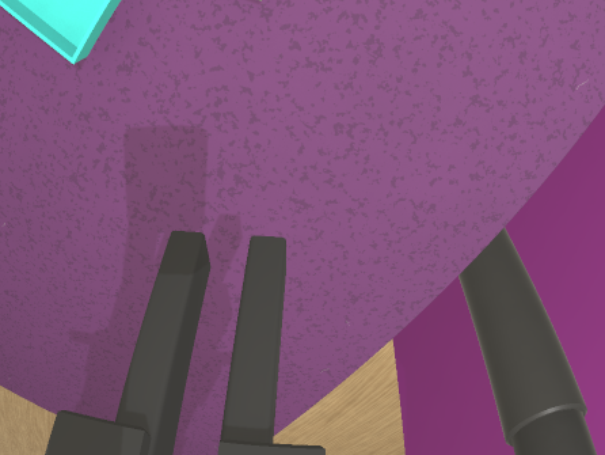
pixel [128, 169]/pixel [308, 284] farther from lens: Pixel [308, 284]
pixel [246, 404] z-depth: 9 centimetres
nearer the camera, pixel [221, 2] or pixel [235, 317]: Pixel [221, 2]
pixel [213, 303] ↔ pixel [235, 317] distance: 2 centimetres
distance camera to pixel [213, 303]: 27 centimetres
